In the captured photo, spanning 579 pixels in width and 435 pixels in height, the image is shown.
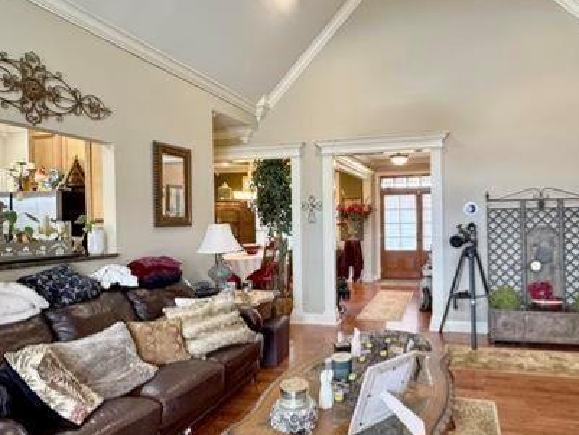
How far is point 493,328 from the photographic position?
12.8 feet

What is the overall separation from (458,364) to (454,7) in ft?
13.2

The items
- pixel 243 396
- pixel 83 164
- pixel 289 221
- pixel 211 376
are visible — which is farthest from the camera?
pixel 289 221

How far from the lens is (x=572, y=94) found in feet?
12.8

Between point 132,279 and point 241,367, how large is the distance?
1.10 meters

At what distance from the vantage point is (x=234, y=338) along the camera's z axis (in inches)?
122

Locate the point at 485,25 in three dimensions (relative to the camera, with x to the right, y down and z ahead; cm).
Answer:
(233, -227, 427)

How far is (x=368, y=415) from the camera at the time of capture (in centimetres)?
157

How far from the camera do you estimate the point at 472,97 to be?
4388 millimetres

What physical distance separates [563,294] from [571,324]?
47 cm

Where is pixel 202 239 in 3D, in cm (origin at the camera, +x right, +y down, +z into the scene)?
(-93, 25, 468)

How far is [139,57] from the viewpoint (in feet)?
12.4

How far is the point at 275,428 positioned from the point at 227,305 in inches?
65.4

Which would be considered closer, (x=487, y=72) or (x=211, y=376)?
(x=211, y=376)

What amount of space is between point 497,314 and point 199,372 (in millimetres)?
3090

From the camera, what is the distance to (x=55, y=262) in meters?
3.09

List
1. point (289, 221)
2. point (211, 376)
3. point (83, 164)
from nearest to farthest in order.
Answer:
1. point (211, 376)
2. point (83, 164)
3. point (289, 221)

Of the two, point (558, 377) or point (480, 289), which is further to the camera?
point (480, 289)

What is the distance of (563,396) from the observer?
104 inches

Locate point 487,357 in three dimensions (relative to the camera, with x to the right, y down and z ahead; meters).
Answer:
(1.97, 1.39, 3.55)

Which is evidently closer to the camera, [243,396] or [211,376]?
[211,376]

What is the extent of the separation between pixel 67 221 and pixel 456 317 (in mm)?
4085

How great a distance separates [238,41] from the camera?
14.2ft
